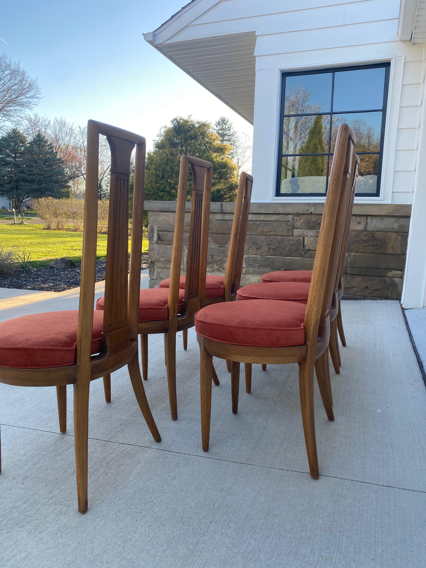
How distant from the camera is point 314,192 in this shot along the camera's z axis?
14.0 feet

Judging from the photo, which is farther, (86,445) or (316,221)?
(316,221)

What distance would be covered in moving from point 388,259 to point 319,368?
2.60 metres

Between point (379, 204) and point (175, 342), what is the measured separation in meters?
2.73

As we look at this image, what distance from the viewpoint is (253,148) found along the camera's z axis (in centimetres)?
433

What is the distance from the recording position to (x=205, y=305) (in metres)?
2.13

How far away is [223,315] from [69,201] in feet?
18.7

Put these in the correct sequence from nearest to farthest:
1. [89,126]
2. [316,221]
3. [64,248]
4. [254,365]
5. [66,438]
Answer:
[89,126]
[66,438]
[254,365]
[316,221]
[64,248]

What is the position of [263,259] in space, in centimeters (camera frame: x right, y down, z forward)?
(53, -26, 416)

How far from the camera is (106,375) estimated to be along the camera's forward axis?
4.29 feet

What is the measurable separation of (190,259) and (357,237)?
252 cm

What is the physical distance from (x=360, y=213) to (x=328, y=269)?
8.89ft

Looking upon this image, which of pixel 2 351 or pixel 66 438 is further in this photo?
pixel 66 438

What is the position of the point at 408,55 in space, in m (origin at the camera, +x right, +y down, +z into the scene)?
(1.84, -2.16, 3.74)

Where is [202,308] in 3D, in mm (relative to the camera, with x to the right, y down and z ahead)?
(-45, 105, 1688)

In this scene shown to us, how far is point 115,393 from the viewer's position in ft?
6.47

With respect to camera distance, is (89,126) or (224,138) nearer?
(89,126)

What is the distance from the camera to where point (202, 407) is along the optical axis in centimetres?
144

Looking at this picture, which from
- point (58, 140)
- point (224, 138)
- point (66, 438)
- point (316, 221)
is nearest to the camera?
point (66, 438)

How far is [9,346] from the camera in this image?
3.67 feet

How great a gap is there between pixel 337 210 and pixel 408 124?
126 inches

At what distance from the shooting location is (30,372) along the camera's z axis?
1.12 metres

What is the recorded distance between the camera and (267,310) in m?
1.44
